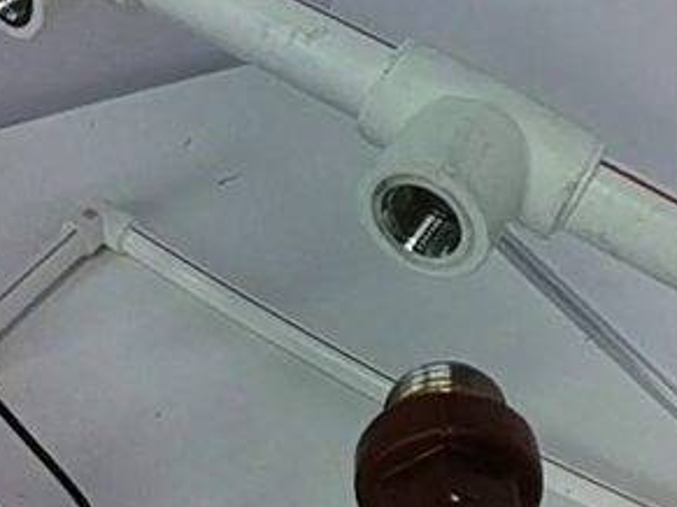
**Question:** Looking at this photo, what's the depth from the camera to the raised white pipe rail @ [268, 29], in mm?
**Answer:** 227

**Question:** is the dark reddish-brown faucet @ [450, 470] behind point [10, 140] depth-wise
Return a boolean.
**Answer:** false

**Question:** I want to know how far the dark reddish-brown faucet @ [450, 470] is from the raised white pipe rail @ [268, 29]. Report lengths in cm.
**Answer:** 16.2

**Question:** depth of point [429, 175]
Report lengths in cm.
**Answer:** 18.9

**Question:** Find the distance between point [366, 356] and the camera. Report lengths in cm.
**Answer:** 65.7

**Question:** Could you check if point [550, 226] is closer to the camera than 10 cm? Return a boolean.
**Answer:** false

